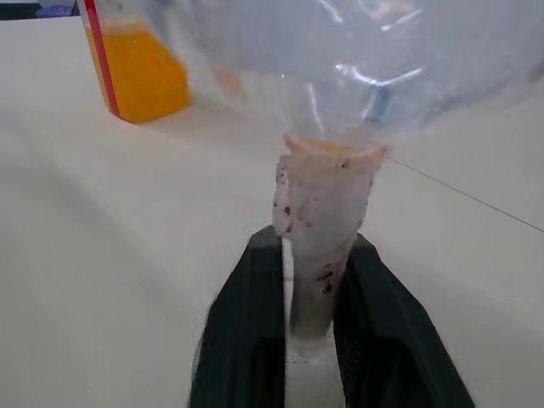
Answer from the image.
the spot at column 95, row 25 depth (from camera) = 20.3 centimeters
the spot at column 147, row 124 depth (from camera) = 23.9 centimeters
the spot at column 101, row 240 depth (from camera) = 14.6 centimeters
